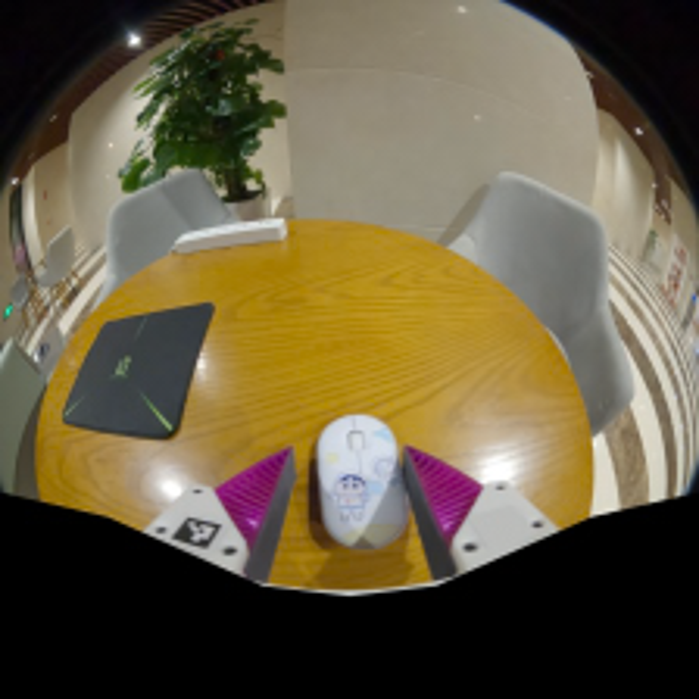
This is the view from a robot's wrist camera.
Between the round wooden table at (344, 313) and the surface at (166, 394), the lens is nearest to the surface at (166, 394).
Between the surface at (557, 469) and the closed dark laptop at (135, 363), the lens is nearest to the surface at (557, 469).
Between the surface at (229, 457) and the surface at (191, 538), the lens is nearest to the surface at (191, 538).
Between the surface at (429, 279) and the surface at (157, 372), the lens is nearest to the surface at (157, 372).
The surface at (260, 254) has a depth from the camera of 425 mm.
